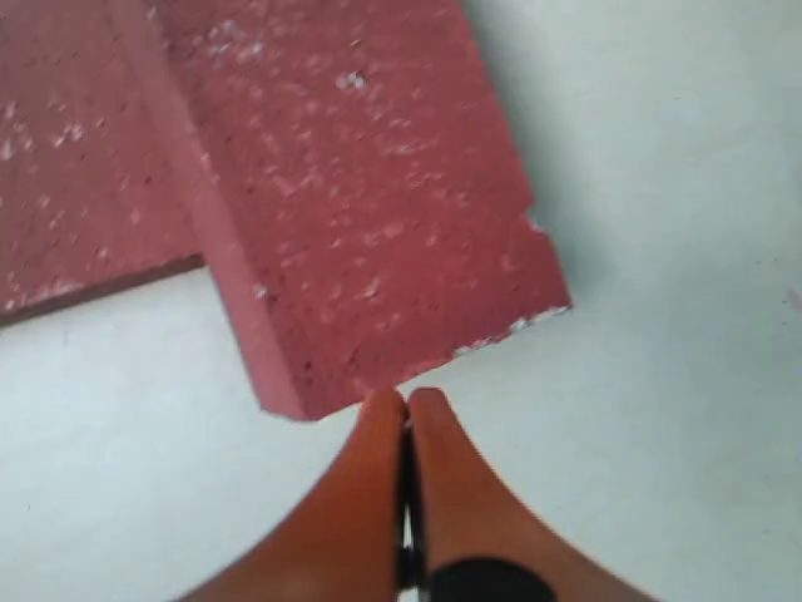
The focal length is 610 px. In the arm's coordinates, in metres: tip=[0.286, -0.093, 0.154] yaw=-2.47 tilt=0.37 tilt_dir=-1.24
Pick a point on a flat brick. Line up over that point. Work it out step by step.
Flat brick: pixel (69, 164)
Spot straight below the gripper: (371, 370)
Error right in the picture ~ -0.106 m
Error up in the picture ~ 0.069 m
Picture right, in the arm's axes = (cos(yaw), sin(yaw)) = (cos(-2.47), sin(-2.47)) = (-0.783, -0.622)
Picture up, in the arm's axes = (-sin(yaw), cos(yaw)) = (0.622, -0.783)
Move = error right * picture right + error up * picture up = -0.106 * (-0.783, -0.622) + 0.069 * (0.622, -0.783) = (0.126, 0.012) m
New position = tip + move = (0.286, -0.093) + (0.126, 0.012) = (0.412, -0.081) m
Distance to move = sqrt(0.126**2 + 0.012**2) = 0.127 m
Lined up to begin with (within 0.02 m)? 0.127 >= 0.02, so no
